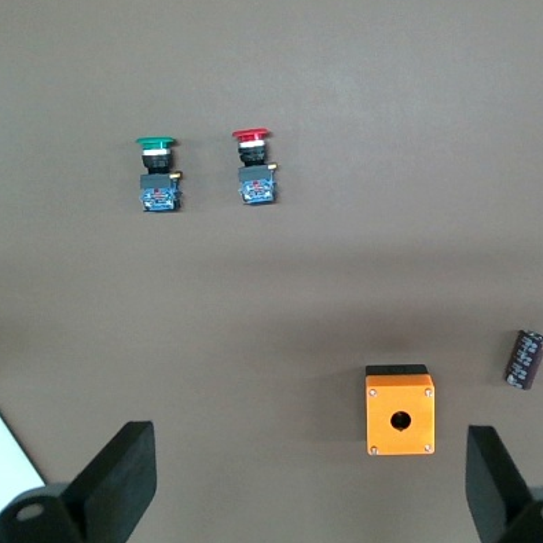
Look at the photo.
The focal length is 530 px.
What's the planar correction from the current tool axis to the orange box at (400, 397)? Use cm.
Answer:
6.7 cm right, then 14.7 cm down
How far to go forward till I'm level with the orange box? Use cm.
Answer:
approx. 38.3 cm
